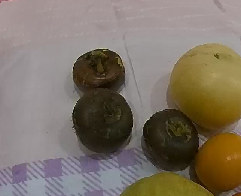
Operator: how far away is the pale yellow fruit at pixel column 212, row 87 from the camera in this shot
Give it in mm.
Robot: 138 millimetres or so.
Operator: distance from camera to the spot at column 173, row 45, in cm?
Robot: Roughly 21.7 centimetres from the viewpoint.
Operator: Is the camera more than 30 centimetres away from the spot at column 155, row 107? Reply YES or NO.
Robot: NO
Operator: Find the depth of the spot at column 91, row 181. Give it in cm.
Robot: Looks like 13.9 centimetres.
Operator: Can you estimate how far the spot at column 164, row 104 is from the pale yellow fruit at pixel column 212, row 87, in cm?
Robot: Somewhere around 4.6 centimetres.
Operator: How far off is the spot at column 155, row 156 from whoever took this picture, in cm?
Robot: Estimated at 13.6 centimetres.
